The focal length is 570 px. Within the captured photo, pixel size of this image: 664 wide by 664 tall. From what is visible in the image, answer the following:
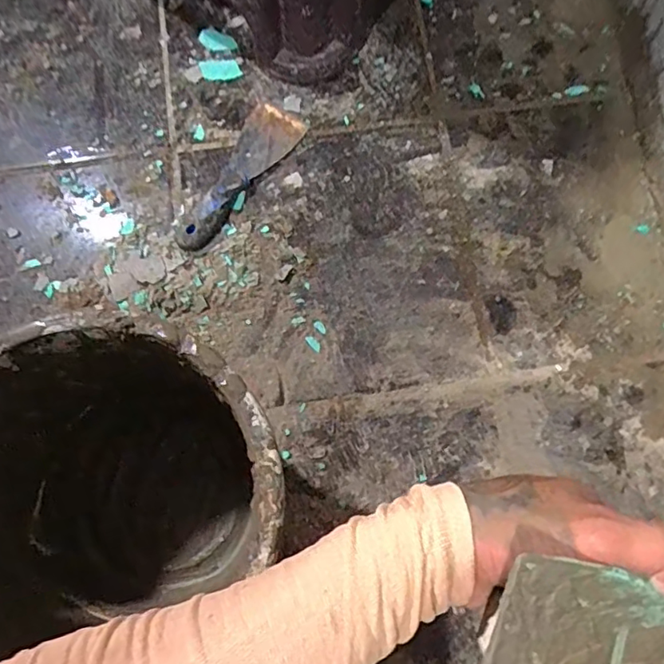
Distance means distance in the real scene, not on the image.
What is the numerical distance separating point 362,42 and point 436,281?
0.298 meters

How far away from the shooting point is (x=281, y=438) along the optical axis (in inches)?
22.18

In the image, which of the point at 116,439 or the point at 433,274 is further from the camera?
the point at 433,274

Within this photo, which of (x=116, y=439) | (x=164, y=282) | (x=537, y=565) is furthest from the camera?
(x=164, y=282)

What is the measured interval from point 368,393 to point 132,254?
287 millimetres

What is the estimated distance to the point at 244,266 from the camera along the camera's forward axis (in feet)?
1.972

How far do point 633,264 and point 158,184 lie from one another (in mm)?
520

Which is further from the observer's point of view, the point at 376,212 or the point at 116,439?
the point at 376,212

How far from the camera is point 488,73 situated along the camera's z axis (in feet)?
2.132

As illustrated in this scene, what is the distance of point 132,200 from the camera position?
24.38 inches

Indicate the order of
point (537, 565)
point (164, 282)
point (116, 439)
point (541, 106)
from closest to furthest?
1. point (537, 565)
2. point (116, 439)
3. point (164, 282)
4. point (541, 106)

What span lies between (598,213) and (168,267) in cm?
46.7

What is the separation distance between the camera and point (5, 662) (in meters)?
0.253

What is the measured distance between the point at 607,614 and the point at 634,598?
16 millimetres

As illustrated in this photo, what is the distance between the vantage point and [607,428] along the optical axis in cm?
56.4

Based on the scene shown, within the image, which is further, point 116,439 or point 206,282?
point 206,282

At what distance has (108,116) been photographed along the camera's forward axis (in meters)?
0.641

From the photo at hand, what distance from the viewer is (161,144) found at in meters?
0.630

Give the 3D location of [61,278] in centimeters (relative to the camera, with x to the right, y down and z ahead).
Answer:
(-28.5, -5.6, 59.6)

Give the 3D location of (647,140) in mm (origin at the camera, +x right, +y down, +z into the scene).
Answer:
(348, -212, 624)

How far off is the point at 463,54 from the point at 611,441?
1.515ft

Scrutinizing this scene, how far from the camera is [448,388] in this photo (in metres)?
0.576

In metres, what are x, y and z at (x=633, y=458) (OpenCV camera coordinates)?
(0.297, 0.125, 0.558)
